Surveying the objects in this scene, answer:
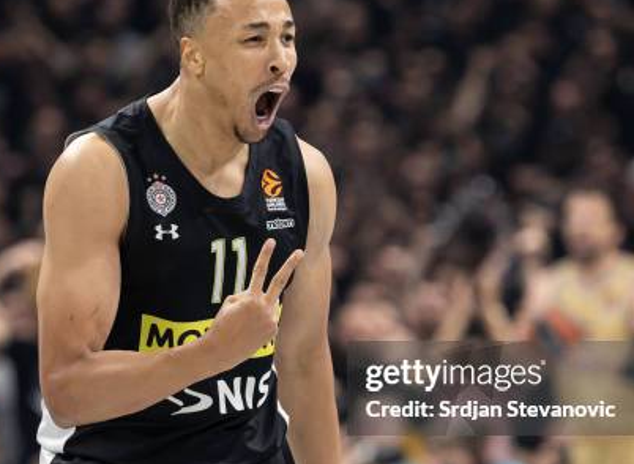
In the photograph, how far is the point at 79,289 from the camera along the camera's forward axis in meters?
6.93

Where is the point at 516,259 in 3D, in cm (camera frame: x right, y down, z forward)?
(115, 16, 1908)

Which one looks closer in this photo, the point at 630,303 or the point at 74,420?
the point at 74,420

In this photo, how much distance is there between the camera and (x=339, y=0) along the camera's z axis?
27515mm

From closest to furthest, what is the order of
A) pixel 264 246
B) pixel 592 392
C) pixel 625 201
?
pixel 264 246 → pixel 592 392 → pixel 625 201

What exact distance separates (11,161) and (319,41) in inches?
143

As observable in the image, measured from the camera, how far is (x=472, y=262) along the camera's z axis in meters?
20.1

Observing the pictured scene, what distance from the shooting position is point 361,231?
22760mm

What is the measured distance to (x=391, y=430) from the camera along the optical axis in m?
10.6

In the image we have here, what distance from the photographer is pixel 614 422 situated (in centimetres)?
1064

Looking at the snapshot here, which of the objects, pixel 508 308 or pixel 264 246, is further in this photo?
pixel 508 308

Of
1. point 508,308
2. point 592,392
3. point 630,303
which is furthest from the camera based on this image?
point 508,308

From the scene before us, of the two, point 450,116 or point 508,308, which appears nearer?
point 508,308

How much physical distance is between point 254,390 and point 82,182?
0.76 metres

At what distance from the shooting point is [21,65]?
85.0 ft

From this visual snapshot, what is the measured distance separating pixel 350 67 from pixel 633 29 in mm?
2319

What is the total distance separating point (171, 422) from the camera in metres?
7.32

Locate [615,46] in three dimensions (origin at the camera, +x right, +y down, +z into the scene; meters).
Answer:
(2.40, -1.49, 26.61)

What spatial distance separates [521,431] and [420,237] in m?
12.2

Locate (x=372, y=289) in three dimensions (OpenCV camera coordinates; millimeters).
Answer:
(326, 336, 19303)

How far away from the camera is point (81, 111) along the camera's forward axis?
2541 centimetres

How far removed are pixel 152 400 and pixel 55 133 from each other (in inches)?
702

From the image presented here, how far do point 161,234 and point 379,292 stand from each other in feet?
40.5
